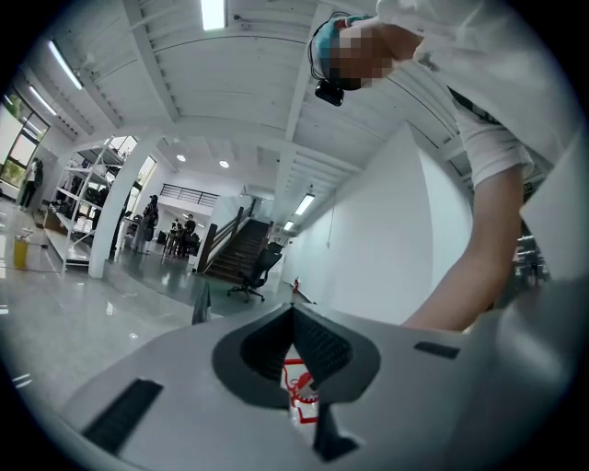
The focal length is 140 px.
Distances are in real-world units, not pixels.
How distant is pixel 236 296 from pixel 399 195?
2.675 metres

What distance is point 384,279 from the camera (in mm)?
1169

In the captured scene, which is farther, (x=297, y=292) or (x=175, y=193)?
(x=175, y=193)

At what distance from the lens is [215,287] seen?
2262 millimetres

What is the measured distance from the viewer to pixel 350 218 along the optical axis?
6.857ft

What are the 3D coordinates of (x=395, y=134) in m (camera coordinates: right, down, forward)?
(1.266, -1.284, 1.294)

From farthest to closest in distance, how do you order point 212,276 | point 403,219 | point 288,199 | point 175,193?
point 175,193
point 288,199
point 212,276
point 403,219

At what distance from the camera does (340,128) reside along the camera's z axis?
1512 mm

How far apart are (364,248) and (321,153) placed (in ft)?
4.780

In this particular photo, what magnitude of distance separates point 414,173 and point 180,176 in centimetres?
787.9

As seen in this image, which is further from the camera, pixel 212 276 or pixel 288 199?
pixel 288 199

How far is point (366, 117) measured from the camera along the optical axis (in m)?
1.262

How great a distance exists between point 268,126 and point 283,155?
0.520 meters

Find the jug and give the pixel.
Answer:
(299, 391)

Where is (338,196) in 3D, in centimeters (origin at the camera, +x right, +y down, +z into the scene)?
(88.9, -81.9, 272.6)

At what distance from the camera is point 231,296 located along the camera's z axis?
2055 mm

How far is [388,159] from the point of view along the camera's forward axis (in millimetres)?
1396

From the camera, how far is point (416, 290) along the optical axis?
0.814 m
